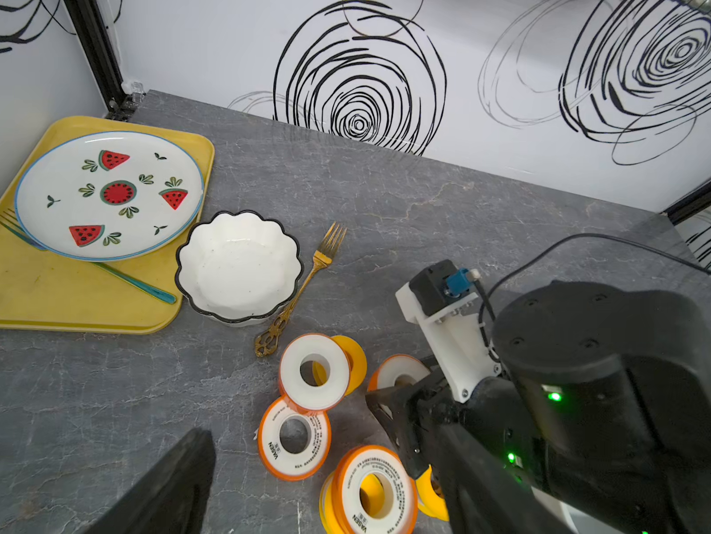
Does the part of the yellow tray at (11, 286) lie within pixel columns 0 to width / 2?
yes

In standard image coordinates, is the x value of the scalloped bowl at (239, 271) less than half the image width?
yes

